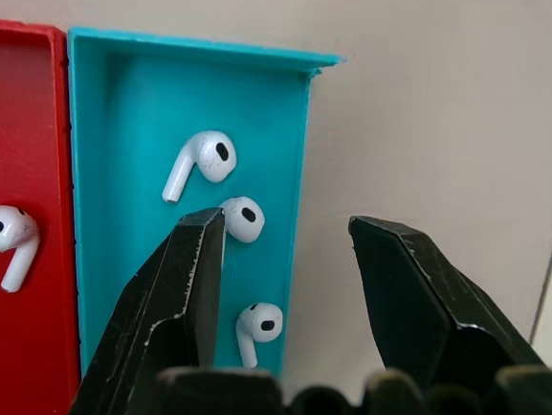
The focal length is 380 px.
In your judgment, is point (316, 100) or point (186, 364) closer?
point (186, 364)

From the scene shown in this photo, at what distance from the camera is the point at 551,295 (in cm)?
19.6

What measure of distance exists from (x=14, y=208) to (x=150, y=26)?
2.92 inches

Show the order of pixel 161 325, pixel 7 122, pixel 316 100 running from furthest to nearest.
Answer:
pixel 316 100 > pixel 7 122 > pixel 161 325

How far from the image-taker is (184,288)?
6.5 cm

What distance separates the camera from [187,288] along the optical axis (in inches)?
2.55

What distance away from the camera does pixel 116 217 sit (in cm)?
13.1

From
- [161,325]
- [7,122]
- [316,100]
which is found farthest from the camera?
[316,100]

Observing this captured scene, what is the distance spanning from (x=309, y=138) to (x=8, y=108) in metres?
0.102

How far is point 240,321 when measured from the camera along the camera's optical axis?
149mm

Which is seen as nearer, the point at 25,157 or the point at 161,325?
the point at 161,325

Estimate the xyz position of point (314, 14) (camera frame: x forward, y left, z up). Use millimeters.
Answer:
(134, -14, 69)

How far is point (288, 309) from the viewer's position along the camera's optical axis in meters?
0.157

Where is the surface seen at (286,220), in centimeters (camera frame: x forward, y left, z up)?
(14.7, -0.4, -0.5)

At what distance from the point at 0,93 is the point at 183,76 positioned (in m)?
0.057

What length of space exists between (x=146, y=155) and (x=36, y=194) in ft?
0.126

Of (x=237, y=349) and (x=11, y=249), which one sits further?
(x=237, y=349)

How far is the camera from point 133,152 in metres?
0.127

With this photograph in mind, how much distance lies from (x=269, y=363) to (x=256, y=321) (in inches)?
1.08

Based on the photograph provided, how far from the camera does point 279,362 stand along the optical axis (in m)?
0.160

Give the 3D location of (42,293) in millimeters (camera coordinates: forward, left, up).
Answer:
(131, 83, -31)

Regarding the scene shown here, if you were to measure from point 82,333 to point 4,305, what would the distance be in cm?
4.3

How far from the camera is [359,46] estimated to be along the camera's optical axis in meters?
0.140
